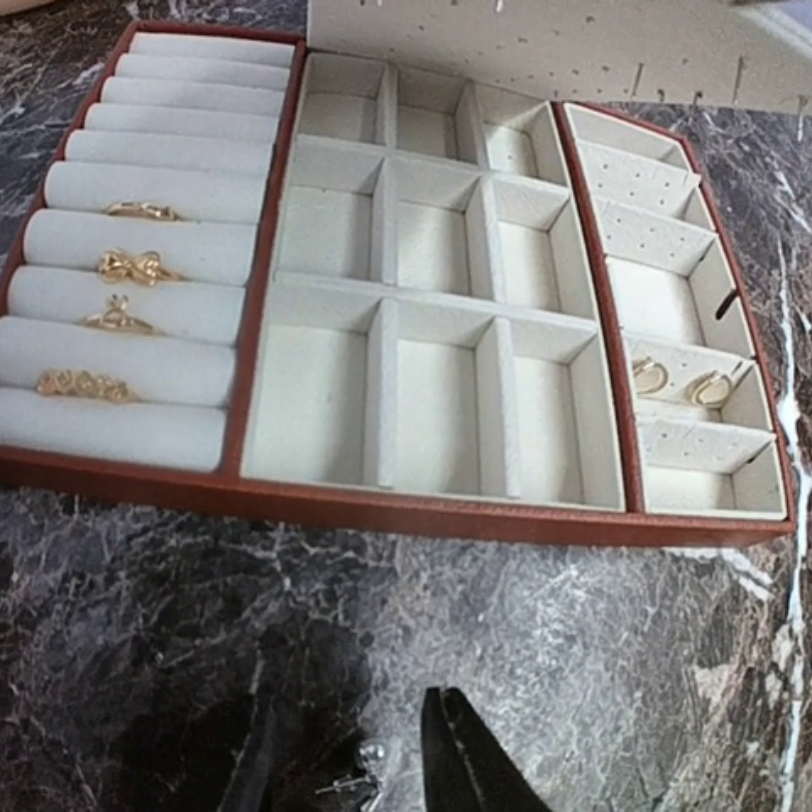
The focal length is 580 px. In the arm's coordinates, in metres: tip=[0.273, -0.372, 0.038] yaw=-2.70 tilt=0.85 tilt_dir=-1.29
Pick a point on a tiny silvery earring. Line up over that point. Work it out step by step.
Tiny silvery earring: pixel (356, 779)
Spot straight below the gripper: (330, 705)
Error right in the picture ≈ 0.005 m
Error up in the picture ≈ -0.018 m
Picture right, in the arm's axes = (cos(yaw), sin(yaw)) = (cos(-2.70), sin(-2.70)) = (-0.904, -0.427)
Picture up, in the arm's axes = (-sin(yaw), cos(yaw)) = (0.427, -0.904)
Move = error right × picture right + error up × picture up = 0.005 × (-0.904, -0.427) + (-0.018) × (0.427, -0.904) = (-0.012, 0.014) m
New position = tip + move = (0.273, -0.372) + (-0.012, 0.014) = (0.261, -0.358) m
Distance to move = √((-0.012)² + 0.014²) = 0.018 m
Lined up before moving (within 0.02 m)? 0.018 < 0.02, so yes
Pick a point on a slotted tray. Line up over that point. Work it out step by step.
Slotted tray: pixel (369, 504)
Spot straight below the gripper: (330, 705)
Error right in the picture ≈ 0.004 m
Error up in the picture ≈ 0.040 m
Picture right, in the arm's axes = (cos(yaw), sin(yaw)) = (cos(-2.70), sin(-2.70)) = (-0.904, -0.427)
Picture up, in the arm's axes = (-sin(yaw), cos(yaw)) = (0.427, -0.904)
Move = error right × picture right + error up × picture up = 0.004 × (-0.904, -0.427) + 0.040 × (0.427, -0.904) = (0.013, -0.038) m
New position = tip + move = (0.273, -0.372) + (0.013, -0.038) = (0.286, -0.410) m
Distance to move = √(0.013² + (-0.038)²) = 0.040 m
Lined up before moving (within 0.02 m)? 0.040 ≥ 0.02, so no
